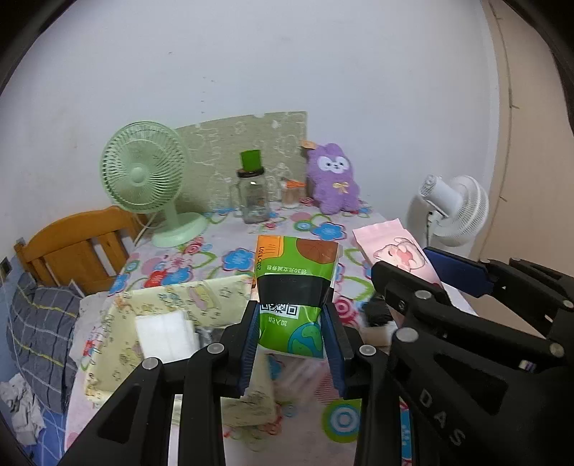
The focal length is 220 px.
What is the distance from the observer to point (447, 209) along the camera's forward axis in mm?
629

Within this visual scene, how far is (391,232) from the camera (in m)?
0.14

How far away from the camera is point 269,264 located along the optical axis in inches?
5.06

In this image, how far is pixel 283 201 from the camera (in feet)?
2.11

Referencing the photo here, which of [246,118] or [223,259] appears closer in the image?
[223,259]

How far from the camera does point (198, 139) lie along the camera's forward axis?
0.55 metres

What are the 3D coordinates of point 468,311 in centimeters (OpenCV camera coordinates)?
(31.2, 10.6, 27.9)

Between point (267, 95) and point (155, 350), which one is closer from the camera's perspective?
point (155, 350)

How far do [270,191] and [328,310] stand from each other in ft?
2.04

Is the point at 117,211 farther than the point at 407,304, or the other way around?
the point at 117,211

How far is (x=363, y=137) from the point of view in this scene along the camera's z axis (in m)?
0.63

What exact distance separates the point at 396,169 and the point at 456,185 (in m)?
0.26

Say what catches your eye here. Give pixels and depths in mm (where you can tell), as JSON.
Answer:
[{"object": "yellow patterned box", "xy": [118, 344], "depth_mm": 196}, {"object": "green tissue pack", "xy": [296, 283], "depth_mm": 118}, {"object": "wooden chair", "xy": [71, 251]}, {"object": "white folded pack", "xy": [165, 333], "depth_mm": 234}]

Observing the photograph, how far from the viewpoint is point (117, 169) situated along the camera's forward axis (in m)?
0.34

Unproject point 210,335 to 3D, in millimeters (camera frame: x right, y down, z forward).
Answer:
(-98, 106, 249)

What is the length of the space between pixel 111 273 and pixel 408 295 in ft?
3.26

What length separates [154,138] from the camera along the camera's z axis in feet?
1.11

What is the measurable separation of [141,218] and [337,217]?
2.017 ft
